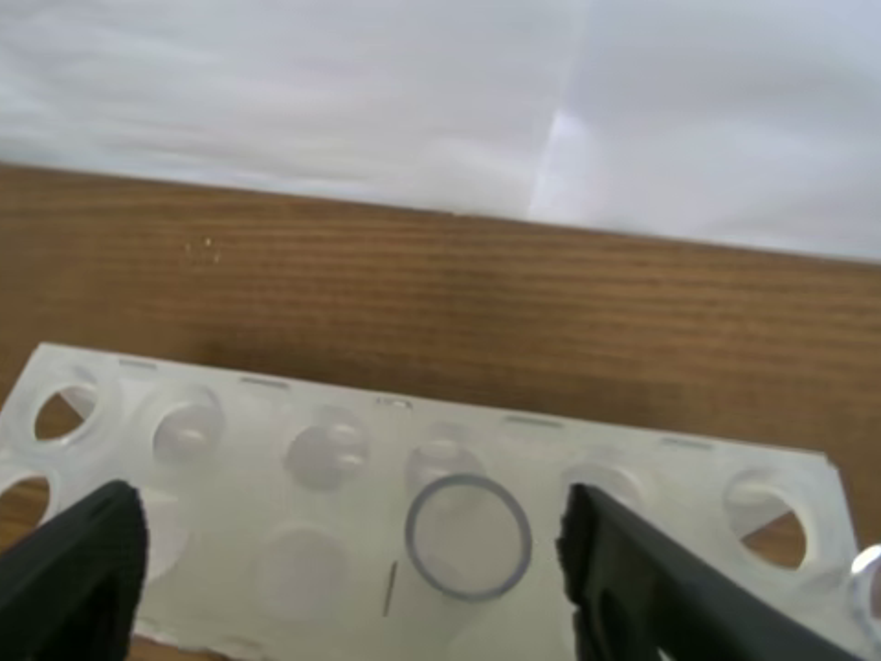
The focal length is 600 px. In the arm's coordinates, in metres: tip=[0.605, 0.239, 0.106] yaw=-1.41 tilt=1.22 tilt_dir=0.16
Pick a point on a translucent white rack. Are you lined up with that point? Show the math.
Translucent white rack: pixel (316, 496)
Where the gripper would land if lowered vertically: (366, 560)
Error right in the image ≈ -0.010 m
Error up in the image ≈ 0.013 m
Image right, in the arm's axes = (cos(yaw), sin(yaw)) = (cos(-1.41), sin(-1.41)) = (0.160, -0.987)
Image up, in the arm's axes = (-sin(yaw), cos(yaw)) = (0.987, 0.160)
Move = error right × image right + error up × image up = -0.010 × (0.160, -0.987) + 0.013 × (0.987, 0.160) = (0.011, 0.012) m
Goal = tip + move = (0.605, 0.239) + (0.011, 0.012) = (0.616, 0.251) m
Distance to move = √(0.011² + 0.012²) = 0.016 m
Lined up (within 0.02 m)? 0.016 < 0.02, so yes
